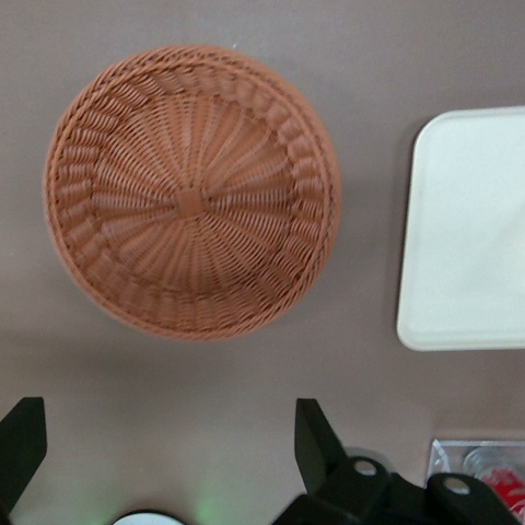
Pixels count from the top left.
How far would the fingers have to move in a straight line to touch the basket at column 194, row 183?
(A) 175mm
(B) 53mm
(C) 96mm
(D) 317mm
(D) 317mm
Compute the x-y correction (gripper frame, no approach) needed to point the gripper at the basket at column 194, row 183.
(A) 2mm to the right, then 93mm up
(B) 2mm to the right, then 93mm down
(A) 2mm to the right, then 93mm up
